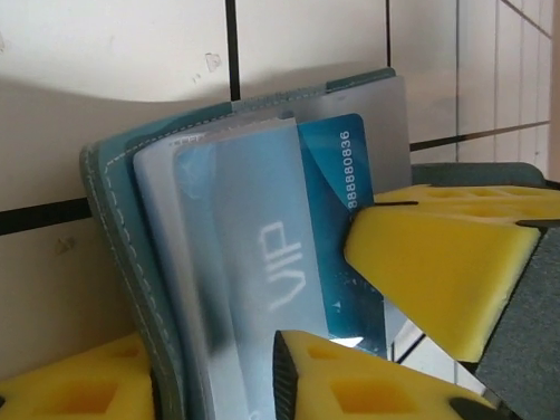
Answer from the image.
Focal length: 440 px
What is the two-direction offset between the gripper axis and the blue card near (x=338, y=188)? right by 2.9 centimeters, up by 2.2 centimeters
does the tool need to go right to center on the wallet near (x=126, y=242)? no
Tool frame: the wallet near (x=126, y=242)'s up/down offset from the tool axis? up by 3.3 centimeters
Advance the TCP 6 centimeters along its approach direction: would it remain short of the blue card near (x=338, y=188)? no
